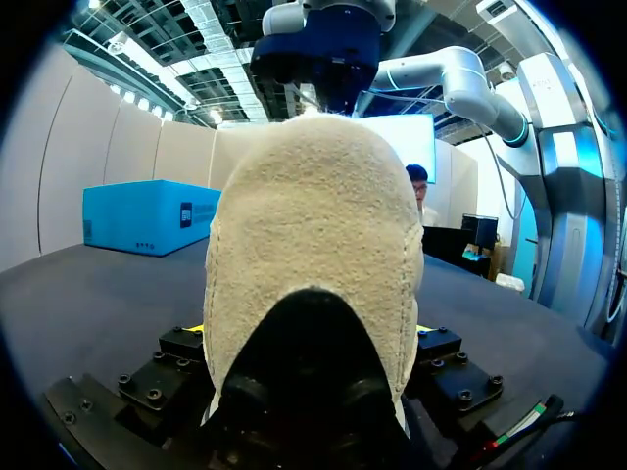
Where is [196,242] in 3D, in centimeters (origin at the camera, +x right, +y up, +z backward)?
(-29.3, -0.7, -46.8)

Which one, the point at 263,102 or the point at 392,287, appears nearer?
the point at 392,287

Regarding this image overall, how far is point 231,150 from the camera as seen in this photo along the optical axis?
236.9 cm

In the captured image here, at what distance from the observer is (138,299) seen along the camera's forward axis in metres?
0.157

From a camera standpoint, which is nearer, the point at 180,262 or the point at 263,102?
the point at 180,262

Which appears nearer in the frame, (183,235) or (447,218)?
(183,235)

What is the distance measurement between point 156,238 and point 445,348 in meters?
0.418

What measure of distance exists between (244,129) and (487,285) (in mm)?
2837

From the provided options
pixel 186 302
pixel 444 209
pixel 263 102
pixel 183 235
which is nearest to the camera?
pixel 186 302

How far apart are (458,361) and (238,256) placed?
0.326 feet

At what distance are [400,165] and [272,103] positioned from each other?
6.306 metres

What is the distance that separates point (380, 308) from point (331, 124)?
0.212ft

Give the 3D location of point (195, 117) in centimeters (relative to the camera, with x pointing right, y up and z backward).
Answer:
(-352.8, 371.3, -474.0)

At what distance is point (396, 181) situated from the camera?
0.068 m

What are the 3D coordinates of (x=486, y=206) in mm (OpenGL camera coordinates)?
(2421, 463, -2091)

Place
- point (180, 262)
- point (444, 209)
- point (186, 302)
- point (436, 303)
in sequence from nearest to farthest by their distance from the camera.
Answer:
point (186, 302), point (436, 303), point (180, 262), point (444, 209)

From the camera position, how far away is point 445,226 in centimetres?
207.8

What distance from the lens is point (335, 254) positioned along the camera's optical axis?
0.203 feet

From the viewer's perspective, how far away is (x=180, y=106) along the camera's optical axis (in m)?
4.206

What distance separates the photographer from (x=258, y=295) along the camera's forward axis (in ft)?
0.197

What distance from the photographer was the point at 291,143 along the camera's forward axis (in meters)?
0.065

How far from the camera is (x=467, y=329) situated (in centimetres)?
15.3

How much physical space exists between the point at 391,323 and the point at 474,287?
338mm
